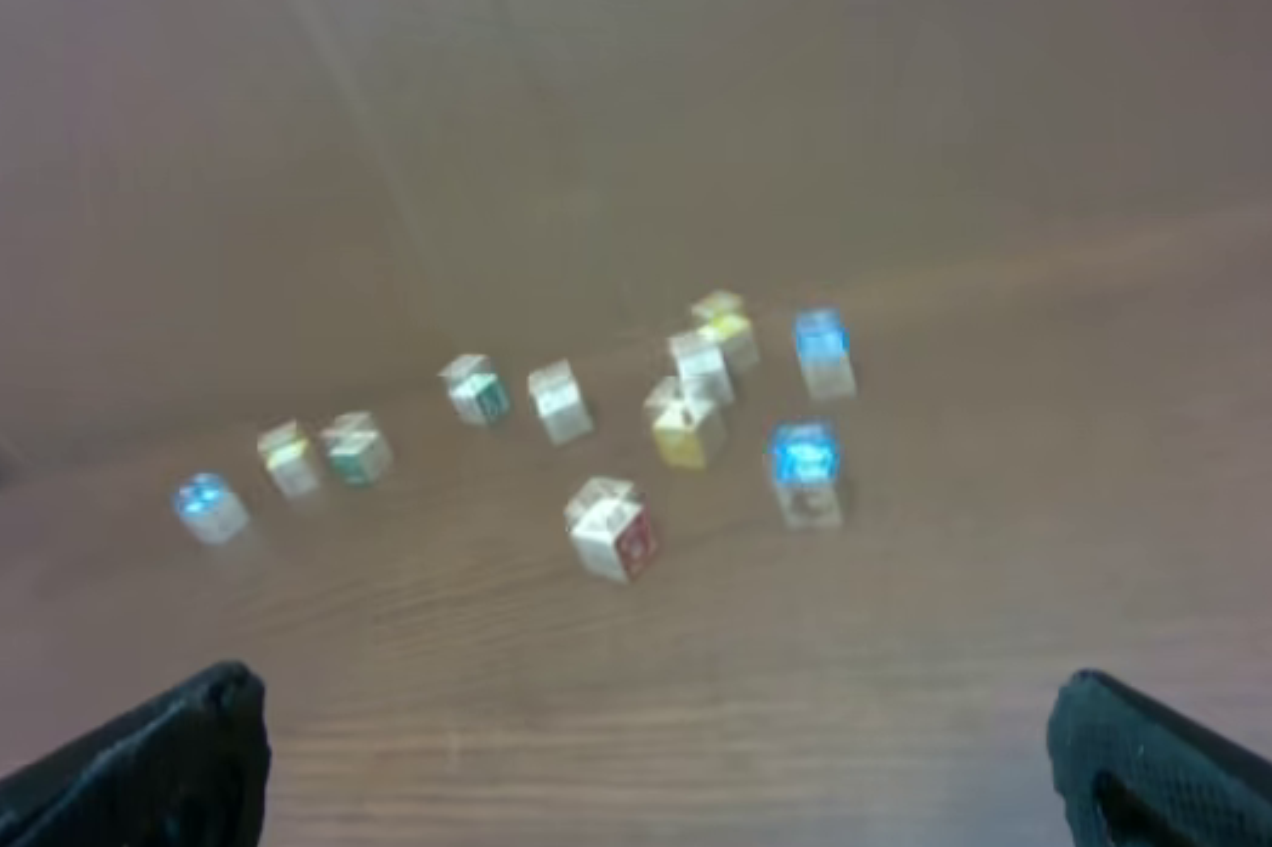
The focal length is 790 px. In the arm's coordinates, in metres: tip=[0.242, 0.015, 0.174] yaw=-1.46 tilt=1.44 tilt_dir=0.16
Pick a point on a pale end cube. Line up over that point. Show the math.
Pale end cube: pixel (612, 535)
Where the gripper would land: below the image
Error right in the image: about -0.085 m
Error up in the image: about 0.240 m
Image right, in the arm's axes = (cos(yaw), sin(yaw)) = (cos(-1.46), sin(-1.46)) = (0.111, -0.994)
Image up, in the arm's axes = (-sin(yaw), cos(yaw)) = (0.994, 0.111)
Move = error right * image right + error up * image up = -0.085 * (0.111, -0.994) + 0.240 * (0.994, 0.111) = (0.229, 0.111) m
Goal = tip + move = (0.242, 0.015) + (0.229, 0.111) = (0.471, 0.126) m
Length of the move = sqrt(0.229^2 + 0.111^2) = 0.254 m
Lined up before the move (within 0.02 m)? 0.254 >= 0.02, so no
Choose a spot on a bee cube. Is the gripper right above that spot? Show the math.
Bee cube: pixel (807, 450)
Where the gripper would land: below the image
Error right in the image: about 0.018 m
Error up in the image: about 0.267 m
Image right, in the arm's axes = (cos(yaw), sin(yaw)) = (cos(-1.46), sin(-1.46)) = (0.111, -0.994)
Image up, in the arm's axes = (-sin(yaw), cos(yaw)) = (0.994, 0.111)
Move = error right * image right + error up * image up = 0.018 * (0.111, -0.994) + 0.267 * (0.994, 0.111) = (0.267, 0.012) m
Goal = tip + move = (0.242, 0.015) + (0.267, 0.012) = (0.509, 0.027) m
Length of the move = sqrt(0.267^2 + 0.012^2) = 0.267 m
Lined up (within 0.02 m)? 0.267 >= 0.02, so no
